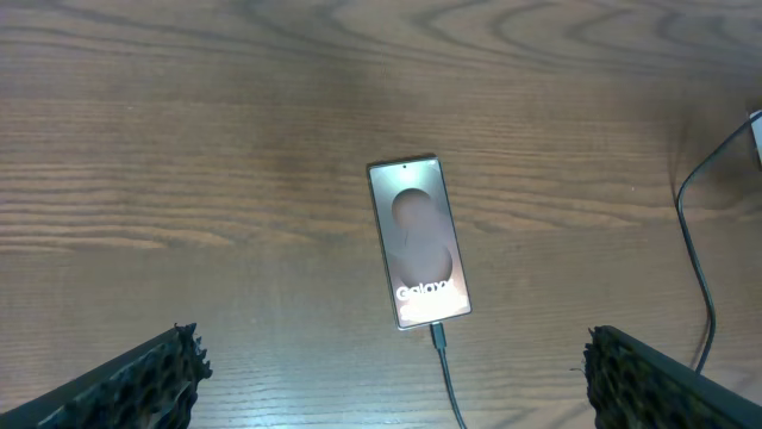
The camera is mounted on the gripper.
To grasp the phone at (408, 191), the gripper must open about 0.07 m.
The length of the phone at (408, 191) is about 0.16 m.
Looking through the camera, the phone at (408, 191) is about 0.39 m away.
